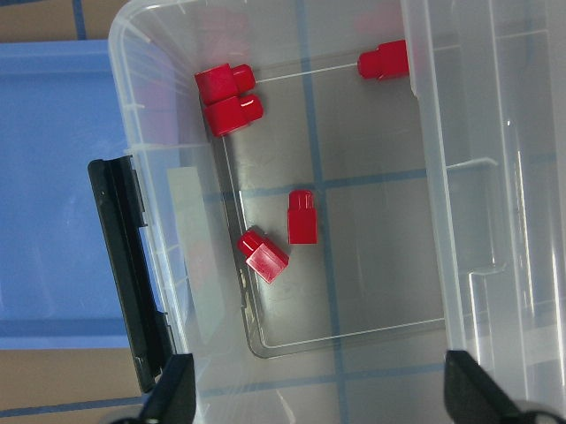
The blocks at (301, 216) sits 434 millimetres from the camera.
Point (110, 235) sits 285 millimetres from the camera.
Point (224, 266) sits 432 millimetres from the camera.
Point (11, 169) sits 465 millimetres from the camera.
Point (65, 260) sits 478 millimetres from the camera.
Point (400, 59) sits 411 millimetres from the camera.
